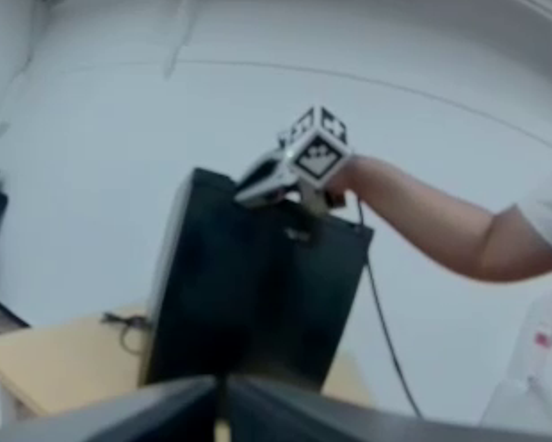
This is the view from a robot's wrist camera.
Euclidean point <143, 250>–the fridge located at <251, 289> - 1.15m.
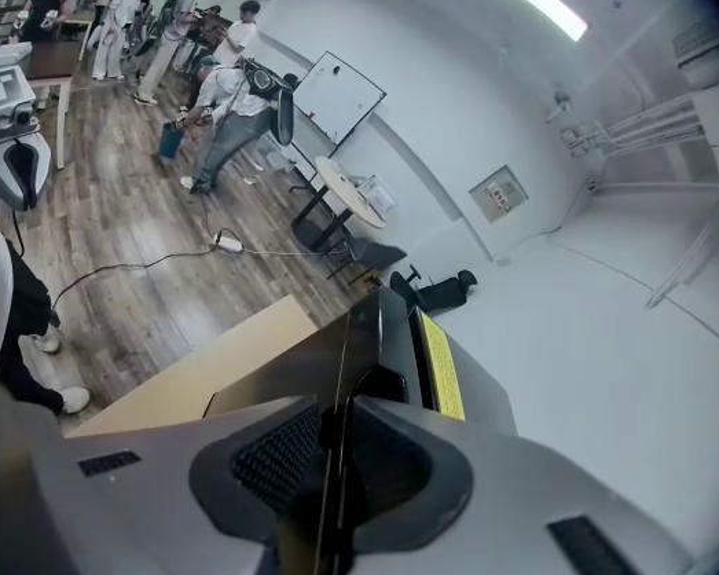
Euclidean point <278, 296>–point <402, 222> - 1.88m.
